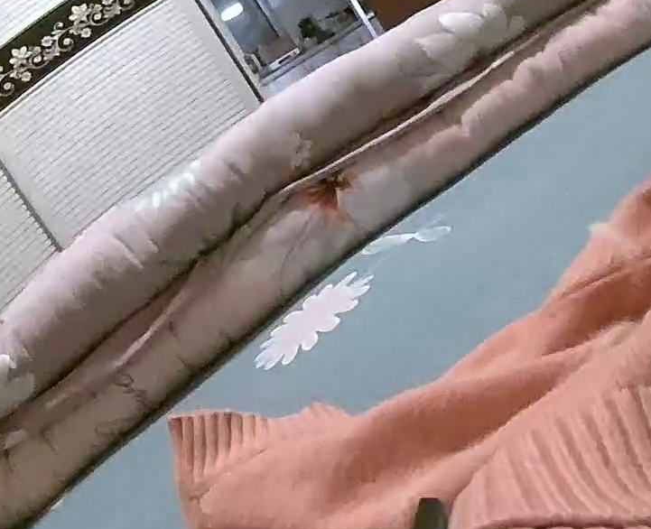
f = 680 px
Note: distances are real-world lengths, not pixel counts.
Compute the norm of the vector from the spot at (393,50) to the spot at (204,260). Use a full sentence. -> The real-world distance between the spot at (393,50) and the spot at (204,260) is approximately 338 mm.
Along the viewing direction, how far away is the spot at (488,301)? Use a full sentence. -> Seen from the camera, the spot at (488,301) lies at a depth of 493 mm.
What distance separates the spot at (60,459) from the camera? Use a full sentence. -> The depth of the spot at (60,459) is 703 mm.
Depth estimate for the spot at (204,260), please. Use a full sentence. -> The distance between the lens and the spot at (204,260) is 753 mm.
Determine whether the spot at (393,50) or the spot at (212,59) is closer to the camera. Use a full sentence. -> Comparing the spot at (393,50) and the spot at (212,59), the smaller distance from the camera belongs to the spot at (393,50).
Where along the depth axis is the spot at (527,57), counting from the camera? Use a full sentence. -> The spot at (527,57) appears at a camera distance of 822 mm.
